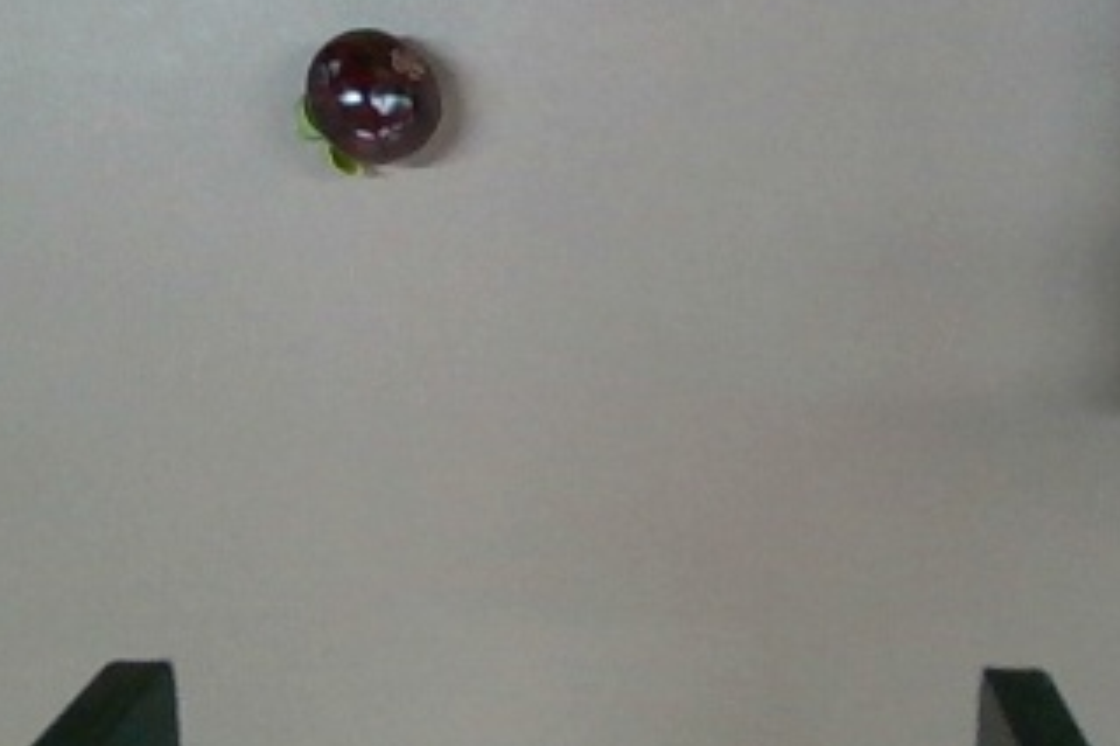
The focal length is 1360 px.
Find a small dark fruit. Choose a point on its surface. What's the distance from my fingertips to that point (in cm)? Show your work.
Where the fingertips would meet: pixel (577, 738), depth ≈ 16.4 cm
Small dark fruit: pixel (376, 89), depth ≈ 58.9 cm
Forward = object depth - fingertip depth = 58.9 - 16.4 = 42.5 cm
Right of the fingertips ≈ -11.4 cm
Down from the fingertips ≈ -12.1 cm
Distance = √(forward² + right² + down²) = √(42.5² + (-11.4)² + (-12.1)²) = 45.6 cm
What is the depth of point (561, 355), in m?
0.651
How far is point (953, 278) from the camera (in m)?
0.641
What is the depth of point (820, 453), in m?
0.652
